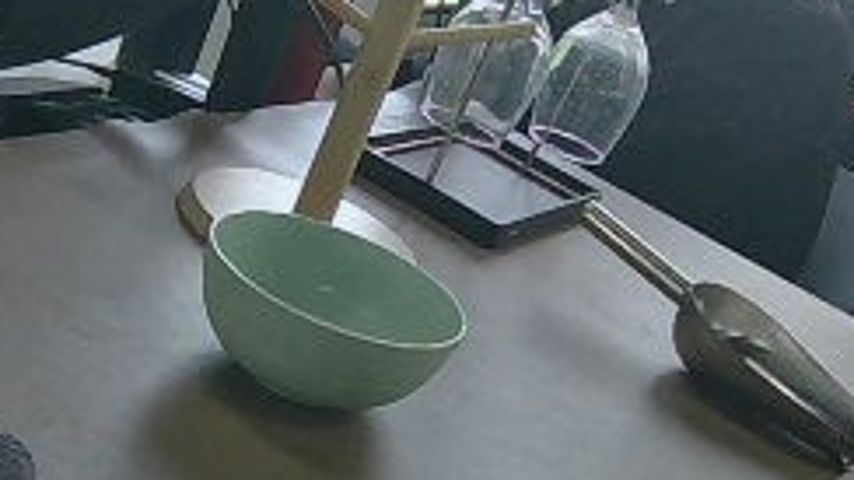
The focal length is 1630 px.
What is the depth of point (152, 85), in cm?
136.6
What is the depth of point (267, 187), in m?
1.001
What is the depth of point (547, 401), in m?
0.906
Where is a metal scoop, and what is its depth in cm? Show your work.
Position in the image: (743, 355)
Edges: (588, 205), (848, 465)
Apparent size = √((848 − 588)² + (465 − 205)²) = 368 px
Real size ≈ 24.0 cm
Depth = focal length × real size / apparent size = 1630 × 24.0 / 368 = 106.3 cm
